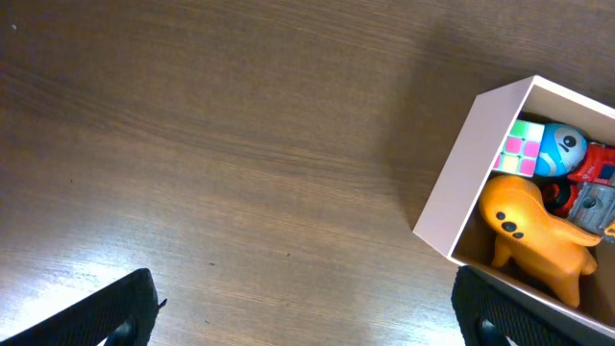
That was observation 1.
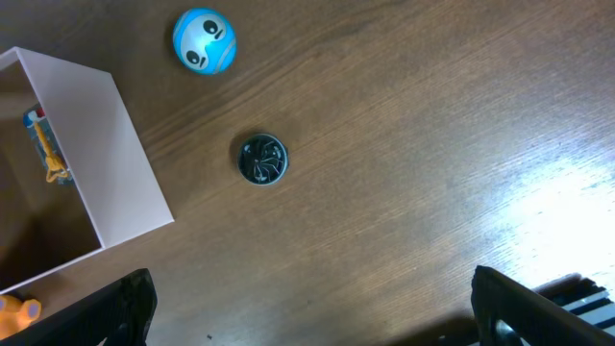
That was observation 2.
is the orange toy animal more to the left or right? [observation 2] left
